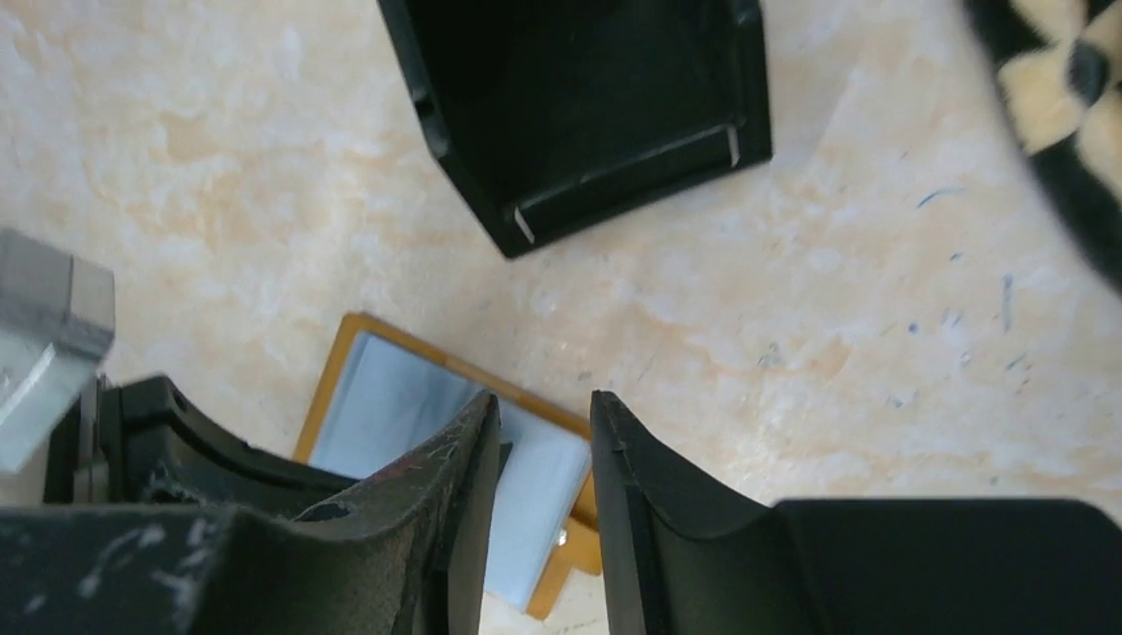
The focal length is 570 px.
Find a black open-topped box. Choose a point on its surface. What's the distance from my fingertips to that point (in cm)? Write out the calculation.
Where the fingertips would meet: at (546, 400), depth: about 14.9 cm
Black open-topped box: at (590, 99), depth: about 26.8 cm
Ahead = object depth - fingertip depth = 26.8 - 14.9 = 11.9 cm
Right of the fingertips: about 1.8 cm
Down from the fingertips: about -12.4 cm
Distance = sqrt(ahead^2 + right^2 + down^2) = sqrt(11.9^2 + 1.8^2 + (-12.4)^2) = 17.3 cm
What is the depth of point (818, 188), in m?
0.255
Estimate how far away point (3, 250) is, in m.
0.124
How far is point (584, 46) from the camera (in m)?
0.267
